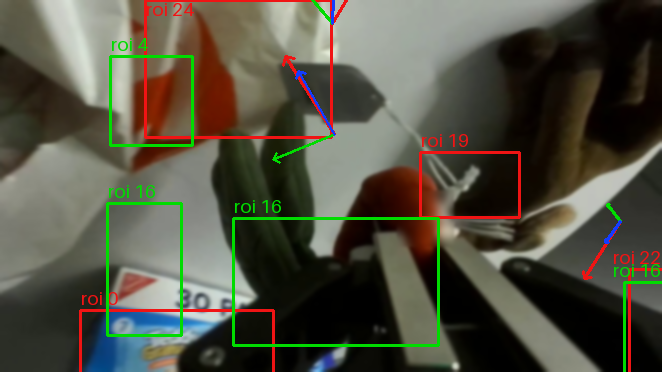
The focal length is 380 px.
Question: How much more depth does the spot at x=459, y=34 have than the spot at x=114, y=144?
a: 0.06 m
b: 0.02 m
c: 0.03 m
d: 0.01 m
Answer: c

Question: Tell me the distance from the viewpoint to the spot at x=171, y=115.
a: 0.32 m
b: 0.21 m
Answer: b

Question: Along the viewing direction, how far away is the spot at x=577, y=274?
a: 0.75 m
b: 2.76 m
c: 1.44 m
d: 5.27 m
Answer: a

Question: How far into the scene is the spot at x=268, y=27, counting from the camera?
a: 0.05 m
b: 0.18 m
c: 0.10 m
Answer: b

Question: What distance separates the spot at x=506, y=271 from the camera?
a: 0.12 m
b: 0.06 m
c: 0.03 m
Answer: a

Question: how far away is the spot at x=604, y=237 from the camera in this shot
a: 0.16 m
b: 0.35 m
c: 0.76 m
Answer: c

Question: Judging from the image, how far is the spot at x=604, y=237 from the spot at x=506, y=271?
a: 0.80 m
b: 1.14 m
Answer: a

